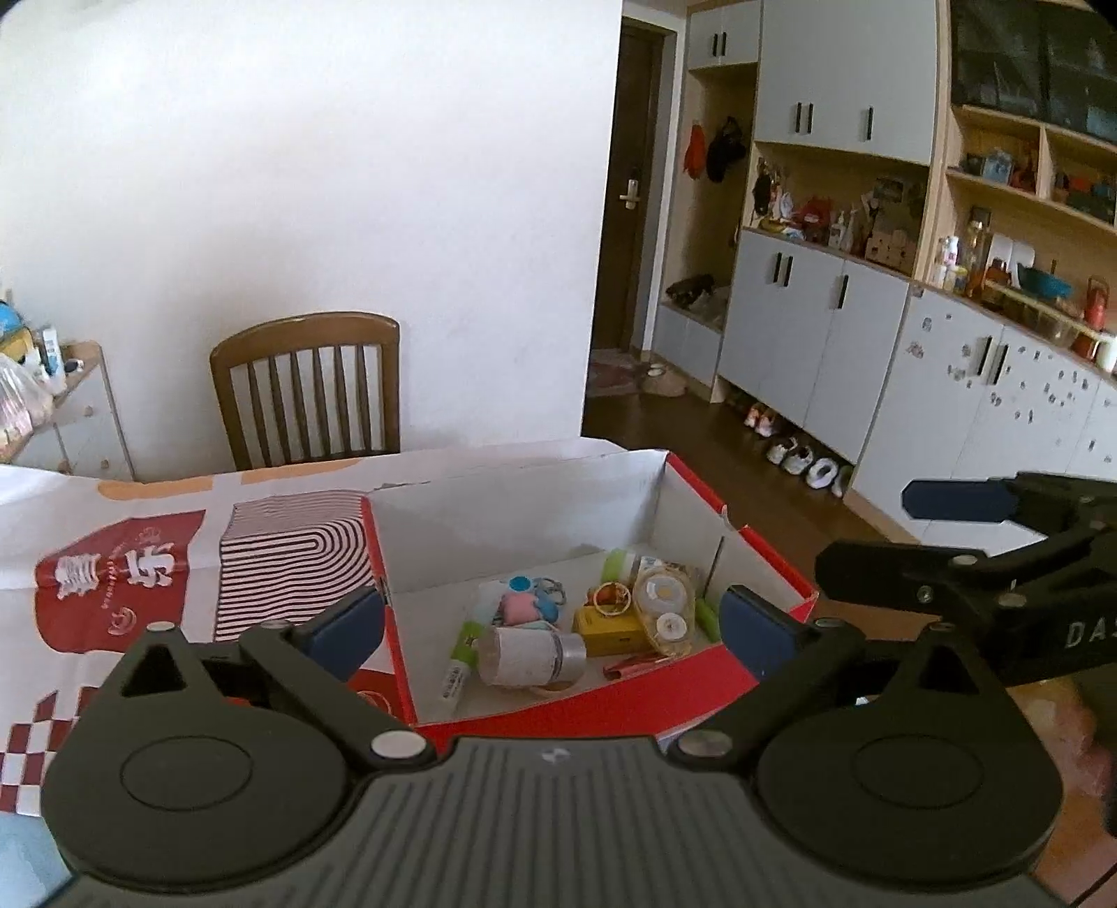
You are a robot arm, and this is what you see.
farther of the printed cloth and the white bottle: the printed cloth
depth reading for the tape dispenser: 39 cm
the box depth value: 48 cm
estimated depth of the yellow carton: 39 cm
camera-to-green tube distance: 36 cm
